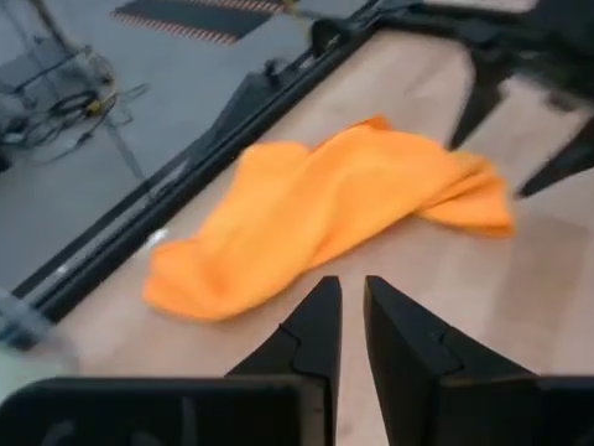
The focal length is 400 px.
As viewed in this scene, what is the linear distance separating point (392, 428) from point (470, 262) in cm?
27.4

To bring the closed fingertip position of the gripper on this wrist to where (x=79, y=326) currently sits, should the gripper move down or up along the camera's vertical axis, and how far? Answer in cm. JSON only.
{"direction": "down", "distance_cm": 6.8}

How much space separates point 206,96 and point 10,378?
219.7 cm

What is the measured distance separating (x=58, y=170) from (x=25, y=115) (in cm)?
66.6

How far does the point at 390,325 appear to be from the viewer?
7.8cm

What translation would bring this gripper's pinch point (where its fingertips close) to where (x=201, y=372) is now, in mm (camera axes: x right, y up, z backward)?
(-87, -91, -192)

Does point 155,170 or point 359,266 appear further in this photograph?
point 155,170

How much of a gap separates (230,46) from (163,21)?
2.714 feet

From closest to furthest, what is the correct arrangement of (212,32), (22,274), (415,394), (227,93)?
(415,394), (22,274), (227,93), (212,32)

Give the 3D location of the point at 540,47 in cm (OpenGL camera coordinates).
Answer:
(18.1, 13.0, -28.8)

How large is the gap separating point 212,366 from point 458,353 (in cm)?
27.0

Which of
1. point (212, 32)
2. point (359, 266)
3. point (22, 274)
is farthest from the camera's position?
point (212, 32)

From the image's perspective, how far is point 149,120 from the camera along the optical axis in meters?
2.175

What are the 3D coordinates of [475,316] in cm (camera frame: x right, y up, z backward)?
(13.4, -7.0, -29.2)

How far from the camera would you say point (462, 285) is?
31.0 cm

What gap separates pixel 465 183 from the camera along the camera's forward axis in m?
0.354

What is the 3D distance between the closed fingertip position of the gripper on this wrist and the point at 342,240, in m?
0.239

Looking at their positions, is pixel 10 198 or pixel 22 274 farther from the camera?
pixel 10 198

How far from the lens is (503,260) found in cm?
31.9

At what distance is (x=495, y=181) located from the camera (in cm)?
35.8

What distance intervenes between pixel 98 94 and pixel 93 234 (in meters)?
1.193

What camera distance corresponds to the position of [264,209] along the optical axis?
35.9cm

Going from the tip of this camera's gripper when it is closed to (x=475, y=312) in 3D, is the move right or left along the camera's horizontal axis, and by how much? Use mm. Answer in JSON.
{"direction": "right", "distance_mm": 119}

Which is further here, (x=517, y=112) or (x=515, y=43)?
(x=517, y=112)

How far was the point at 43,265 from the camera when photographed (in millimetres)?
1592

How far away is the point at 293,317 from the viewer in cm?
7.9

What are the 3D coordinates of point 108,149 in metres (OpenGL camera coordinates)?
(-0.950, 0.371, -2.062)
